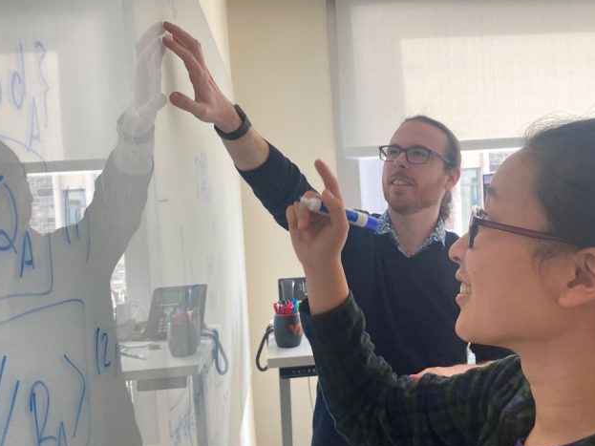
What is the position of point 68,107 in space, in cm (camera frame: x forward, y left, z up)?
(51, 22, 11)

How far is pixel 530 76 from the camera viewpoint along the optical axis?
107 inches

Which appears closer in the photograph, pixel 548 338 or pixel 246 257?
pixel 548 338

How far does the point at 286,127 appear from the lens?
2.74m

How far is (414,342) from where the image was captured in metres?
1.32

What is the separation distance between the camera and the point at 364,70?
2.70 m

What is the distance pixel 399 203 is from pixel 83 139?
1003 millimetres

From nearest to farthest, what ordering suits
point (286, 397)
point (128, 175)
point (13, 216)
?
point (13, 216) < point (128, 175) < point (286, 397)

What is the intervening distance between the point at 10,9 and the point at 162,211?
45 centimetres

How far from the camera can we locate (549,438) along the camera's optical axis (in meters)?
0.64

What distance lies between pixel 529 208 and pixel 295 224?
418mm

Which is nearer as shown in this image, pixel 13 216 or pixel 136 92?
pixel 13 216

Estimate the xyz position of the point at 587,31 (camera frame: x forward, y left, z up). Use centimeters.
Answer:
(271, -155, 103)

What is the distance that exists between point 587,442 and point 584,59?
2721 millimetres

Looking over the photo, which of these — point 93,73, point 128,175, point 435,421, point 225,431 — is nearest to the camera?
point 93,73

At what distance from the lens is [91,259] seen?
0.54 m

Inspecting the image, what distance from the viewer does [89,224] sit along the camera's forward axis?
0.54m

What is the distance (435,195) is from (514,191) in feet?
2.52

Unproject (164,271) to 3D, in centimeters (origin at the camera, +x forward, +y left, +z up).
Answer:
(83, 21, -8)

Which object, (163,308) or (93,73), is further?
(163,308)

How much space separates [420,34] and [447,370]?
2062 mm

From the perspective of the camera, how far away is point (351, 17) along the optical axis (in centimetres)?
269

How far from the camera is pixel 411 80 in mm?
2713
